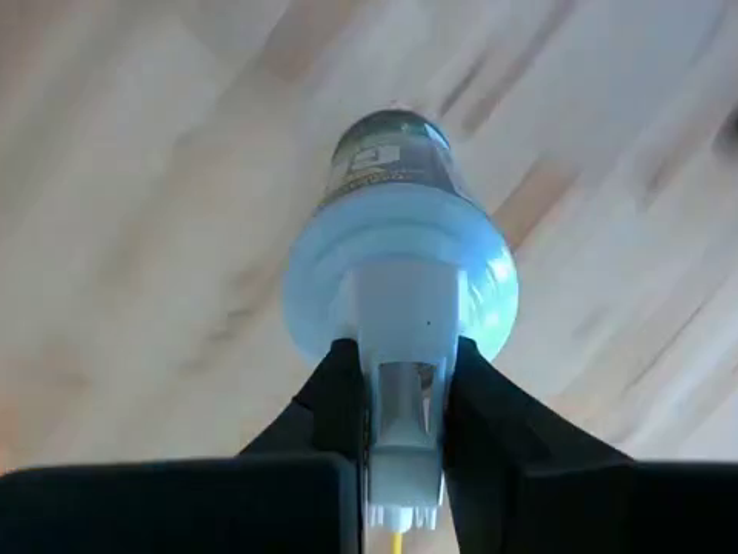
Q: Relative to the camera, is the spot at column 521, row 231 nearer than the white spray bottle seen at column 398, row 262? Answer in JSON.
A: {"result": false}
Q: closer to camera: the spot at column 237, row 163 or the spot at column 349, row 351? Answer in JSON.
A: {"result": "spot at column 349, row 351"}
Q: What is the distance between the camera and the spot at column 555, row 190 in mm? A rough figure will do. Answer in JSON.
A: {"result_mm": 337}
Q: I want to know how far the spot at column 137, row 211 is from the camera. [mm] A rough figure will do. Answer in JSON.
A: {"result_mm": 294}
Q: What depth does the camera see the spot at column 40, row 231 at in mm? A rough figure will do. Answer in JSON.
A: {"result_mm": 287}
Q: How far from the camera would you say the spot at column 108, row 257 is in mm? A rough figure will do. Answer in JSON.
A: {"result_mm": 296}
